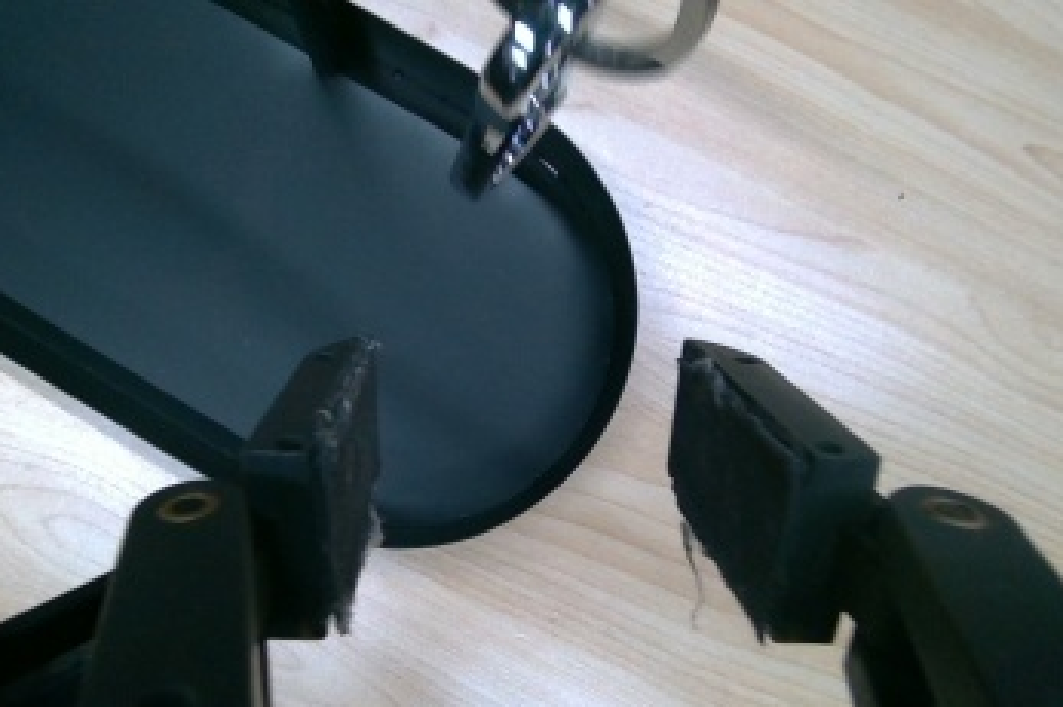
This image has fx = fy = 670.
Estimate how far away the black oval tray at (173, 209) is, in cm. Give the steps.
Physical size: about 14.7 cm
Edges: (98, 409), (308, 60)
Size in the image = sqrt((308 - 98)^2 + (409 - 60)^2) = 407 px
Distance = focal length * physical size / size in the image = 670 * 14.7 / 407 = 24.2 cm
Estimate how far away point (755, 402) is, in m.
0.08
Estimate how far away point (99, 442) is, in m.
0.24
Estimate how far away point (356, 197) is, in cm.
24.2
